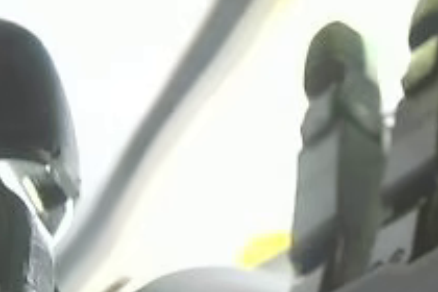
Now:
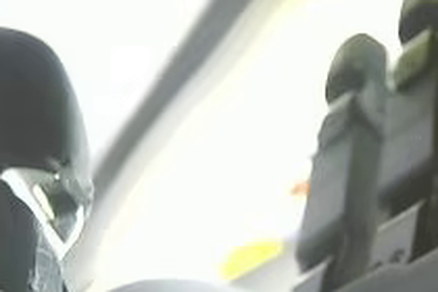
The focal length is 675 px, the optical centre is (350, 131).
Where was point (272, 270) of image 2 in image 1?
[287, 261]
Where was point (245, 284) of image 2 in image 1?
[267, 271]
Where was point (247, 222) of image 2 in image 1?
[260, 214]
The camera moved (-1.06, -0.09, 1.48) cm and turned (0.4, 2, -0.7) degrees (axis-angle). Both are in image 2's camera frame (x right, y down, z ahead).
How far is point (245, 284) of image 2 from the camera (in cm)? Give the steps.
Same point in image 1: (267, 271)
Lens distortion: small
With the camera's turn undone = (267, 271) rotated by (-0.4, -2, 0.7) degrees = (241, 275)
Disparity in y = 275 − 284 = -9 px, too small to triangulate
Estimated depth ≈ 54.7 cm
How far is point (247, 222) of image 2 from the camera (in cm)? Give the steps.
Same point in image 1: (260, 214)
Lens distortion: small
With the camera's turn undone = (260, 214) rotated by (-0.4, -2, 0.7) degrees = (235, 218)
Disparity in x = 235 − 247 = -12 px
Pixels from centre = 235 − 350 = -115 px
Depth = (focal length × move right − pixels from centre × move ahead) / disparity = (675 × (-1.06) − (-115) × 1.48) / (-12) = (-715.5 − (-170.2)) / (-12) = -545.3 / (-12) = 45.4 cm
